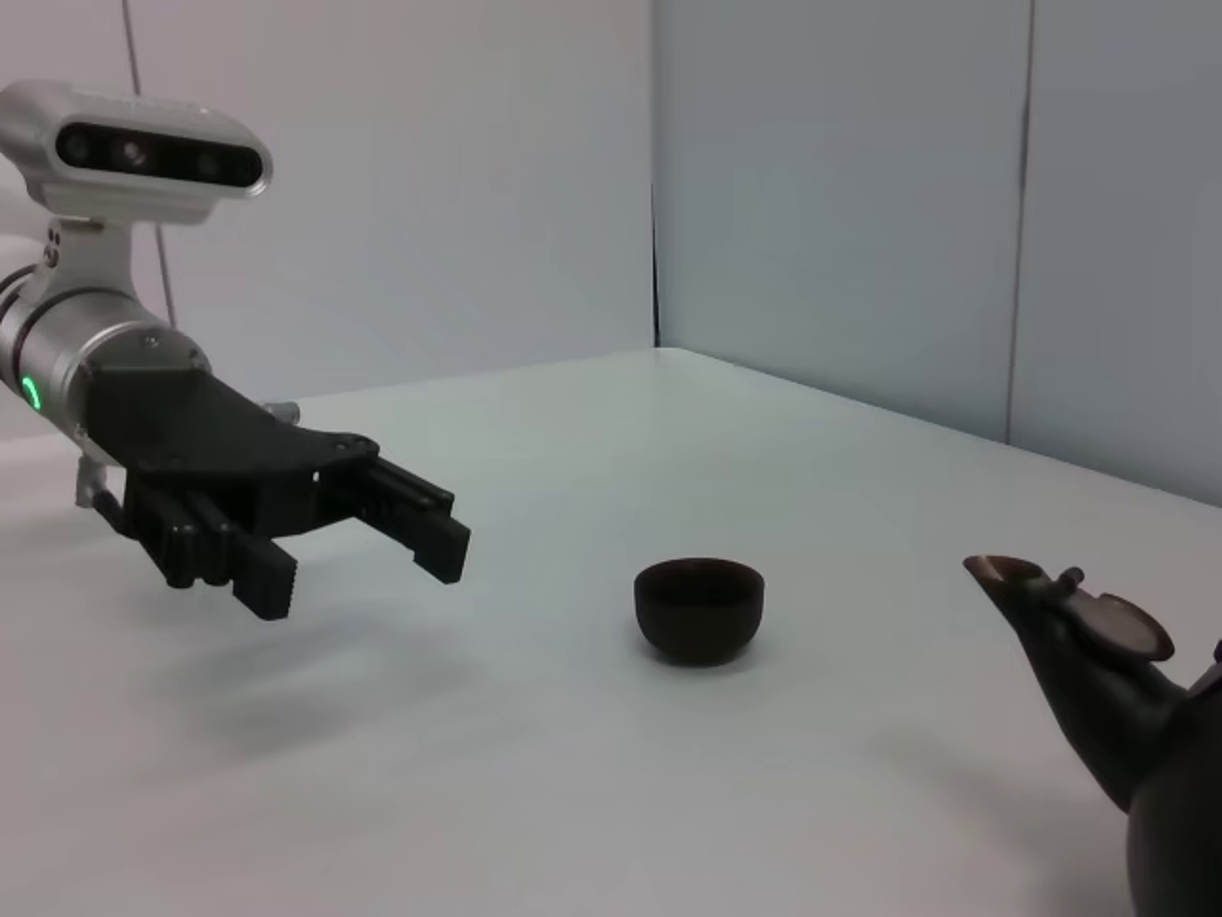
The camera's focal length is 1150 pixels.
The spout seen at (1072, 648) — depth in centimetres?
Answer: 29.1
So how far is the spout seen at (1072, 648) from the teacup seen at (701, 604) in centimetres?
Answer: 19.2
2.9 cm of clearance, enough for the teacup seen at (701, 604)? Answer yes or no.
Answer: no
